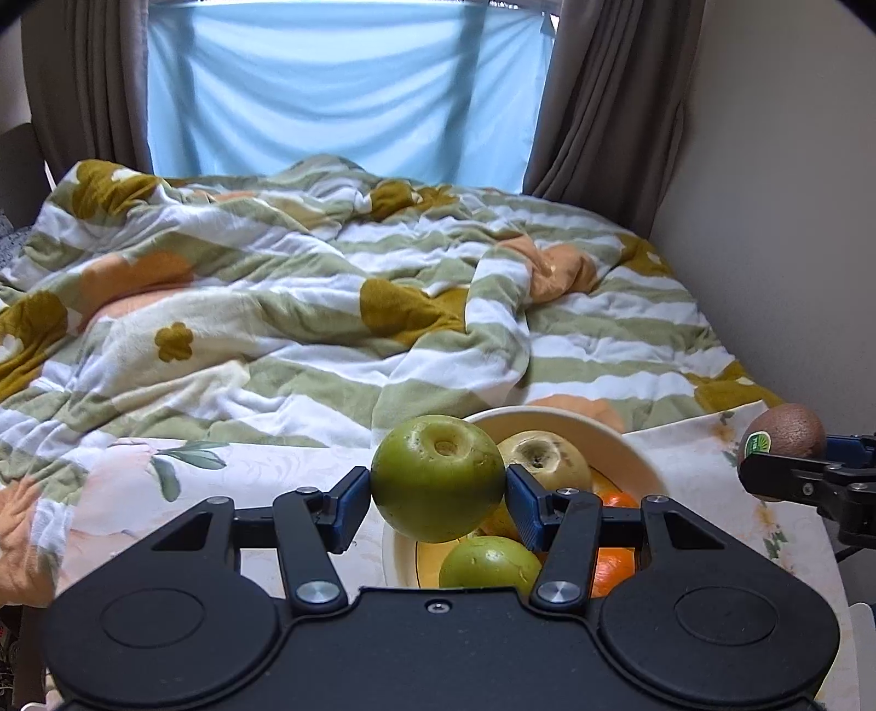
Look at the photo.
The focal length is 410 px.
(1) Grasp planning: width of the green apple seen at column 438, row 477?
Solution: 4.5 cm.
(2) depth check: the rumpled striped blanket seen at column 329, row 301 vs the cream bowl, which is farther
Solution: The rumpled striped blanket.
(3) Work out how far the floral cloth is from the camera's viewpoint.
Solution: 22.8 cm.
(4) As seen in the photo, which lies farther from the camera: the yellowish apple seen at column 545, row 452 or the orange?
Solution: The yellowish apple.
